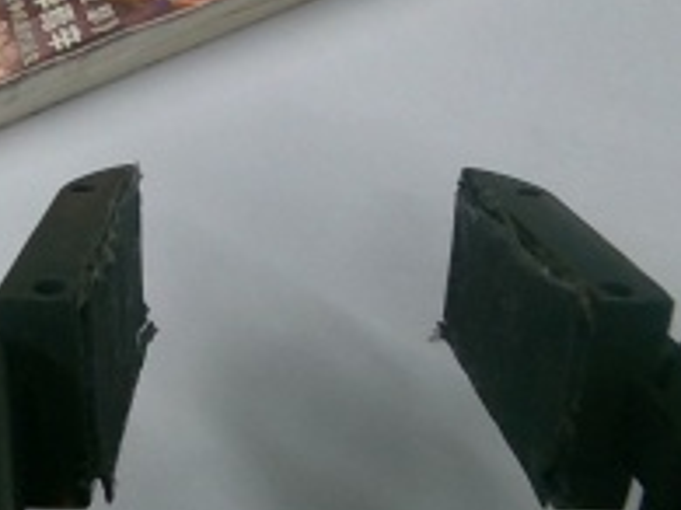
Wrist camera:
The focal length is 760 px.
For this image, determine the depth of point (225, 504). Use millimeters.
~111 millimeters.
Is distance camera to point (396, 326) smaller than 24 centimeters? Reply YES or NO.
YES.
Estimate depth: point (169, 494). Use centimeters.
~11.2 centimeters.
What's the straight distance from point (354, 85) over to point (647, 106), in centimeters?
~5.4 centimeters.
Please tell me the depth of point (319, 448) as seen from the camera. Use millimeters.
~115 millimeters.
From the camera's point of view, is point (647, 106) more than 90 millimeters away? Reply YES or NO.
YES.
